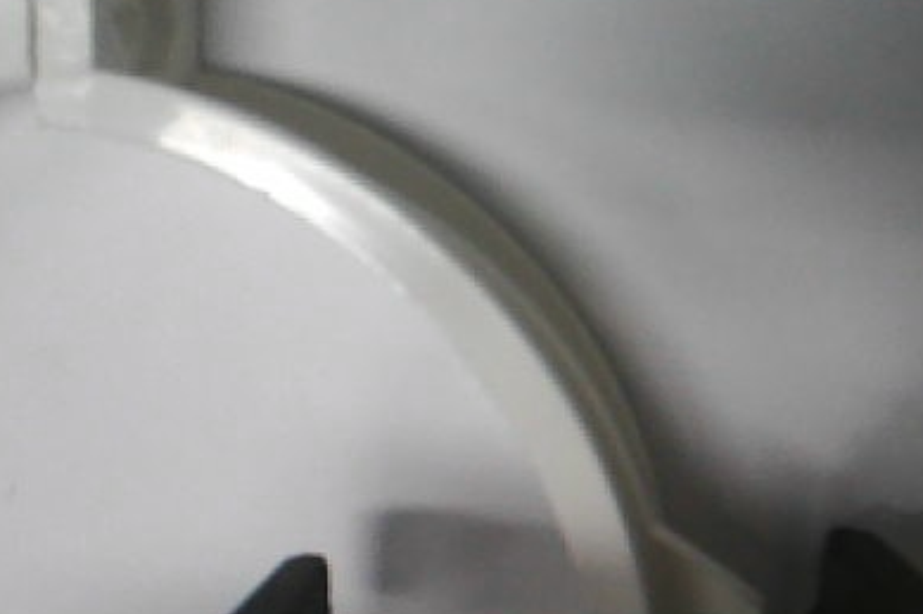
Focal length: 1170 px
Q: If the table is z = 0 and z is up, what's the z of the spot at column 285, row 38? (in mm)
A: 0
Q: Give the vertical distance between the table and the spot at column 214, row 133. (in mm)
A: 17
